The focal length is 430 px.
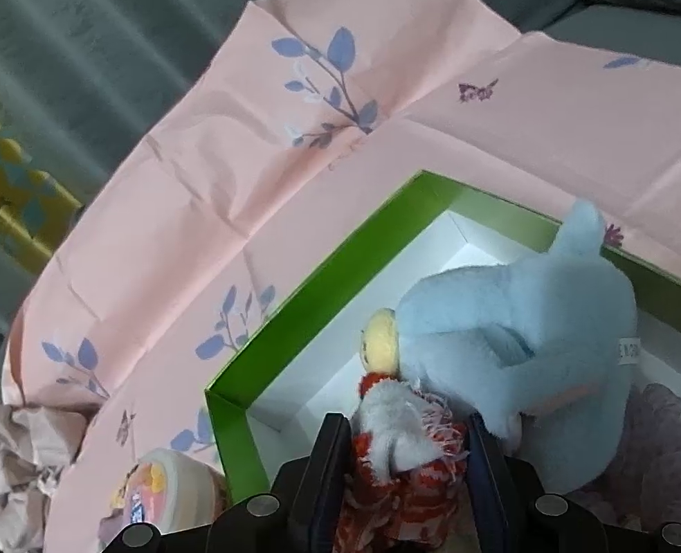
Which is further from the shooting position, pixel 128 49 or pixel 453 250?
pixel 128 49

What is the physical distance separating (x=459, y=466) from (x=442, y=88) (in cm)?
49.5

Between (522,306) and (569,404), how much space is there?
0.110 feet

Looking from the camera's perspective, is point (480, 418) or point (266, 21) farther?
point (266, 21)

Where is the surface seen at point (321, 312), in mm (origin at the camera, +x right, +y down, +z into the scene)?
(-12, 23, 271)

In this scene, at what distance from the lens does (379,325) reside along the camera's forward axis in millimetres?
158

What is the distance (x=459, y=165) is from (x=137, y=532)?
14.39 inches

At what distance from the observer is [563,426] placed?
10.6 centimetres

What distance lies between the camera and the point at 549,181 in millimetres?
292

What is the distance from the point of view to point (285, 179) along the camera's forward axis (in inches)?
21.85

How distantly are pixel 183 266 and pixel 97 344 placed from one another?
202 millimetres

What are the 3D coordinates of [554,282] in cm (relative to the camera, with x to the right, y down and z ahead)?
(6.5, 0.1, 11.9)

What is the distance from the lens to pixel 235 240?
588 mm

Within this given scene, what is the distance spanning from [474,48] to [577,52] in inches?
5.94

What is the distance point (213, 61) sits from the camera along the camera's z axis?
544 millimetres

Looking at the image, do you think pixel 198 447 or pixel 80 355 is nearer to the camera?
pixel 198 447

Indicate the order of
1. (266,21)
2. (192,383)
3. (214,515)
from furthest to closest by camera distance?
(266,21) > (192,383) > (214,515)

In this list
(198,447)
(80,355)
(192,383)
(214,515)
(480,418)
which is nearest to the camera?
(480,418)

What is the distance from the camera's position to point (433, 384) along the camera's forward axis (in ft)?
0.393

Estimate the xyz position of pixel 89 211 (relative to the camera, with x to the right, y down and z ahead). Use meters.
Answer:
(-0.398, -0.108, 0.584)

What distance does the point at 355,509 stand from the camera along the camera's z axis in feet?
0.312

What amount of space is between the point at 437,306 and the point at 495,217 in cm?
10.2

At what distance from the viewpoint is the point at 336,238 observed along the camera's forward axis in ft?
1.338
